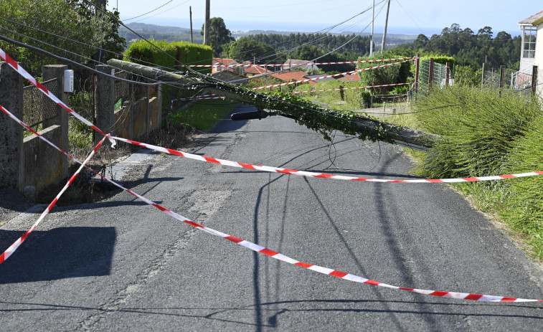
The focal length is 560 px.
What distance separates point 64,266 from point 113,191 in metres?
4.19

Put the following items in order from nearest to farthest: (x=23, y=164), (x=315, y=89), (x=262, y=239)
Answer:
(x=262, y=239)
(x=23, y=164)
(x=315, y=89)

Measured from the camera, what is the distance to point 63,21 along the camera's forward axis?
16734 millimetres

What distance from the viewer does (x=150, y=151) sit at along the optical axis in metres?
13.8

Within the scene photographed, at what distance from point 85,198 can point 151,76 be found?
5.75 meters

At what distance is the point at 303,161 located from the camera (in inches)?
493

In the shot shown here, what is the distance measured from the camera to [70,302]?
5020 mm

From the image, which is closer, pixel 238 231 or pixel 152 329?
pixel 152 329

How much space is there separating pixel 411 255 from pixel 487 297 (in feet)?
4.38

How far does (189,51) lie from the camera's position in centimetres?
2719

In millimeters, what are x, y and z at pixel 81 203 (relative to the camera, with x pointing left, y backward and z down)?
(3123, -9273, 613)

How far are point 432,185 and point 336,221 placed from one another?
3456 mm

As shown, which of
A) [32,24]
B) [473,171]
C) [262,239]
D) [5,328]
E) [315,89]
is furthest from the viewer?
[315,89]

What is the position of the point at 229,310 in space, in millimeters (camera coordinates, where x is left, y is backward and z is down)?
(373, -4973, 1270)

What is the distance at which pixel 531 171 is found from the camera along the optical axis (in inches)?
320

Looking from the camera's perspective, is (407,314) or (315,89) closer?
(407,314)

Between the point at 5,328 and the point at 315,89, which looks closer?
the point at 5,328

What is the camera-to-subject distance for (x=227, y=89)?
12445 millimetres

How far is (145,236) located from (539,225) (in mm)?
5049

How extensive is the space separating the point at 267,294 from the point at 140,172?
6.60 metres

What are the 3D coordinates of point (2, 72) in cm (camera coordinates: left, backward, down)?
(392, -823, -137)

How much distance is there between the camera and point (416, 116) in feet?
48.3

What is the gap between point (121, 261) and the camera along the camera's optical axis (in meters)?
6.11
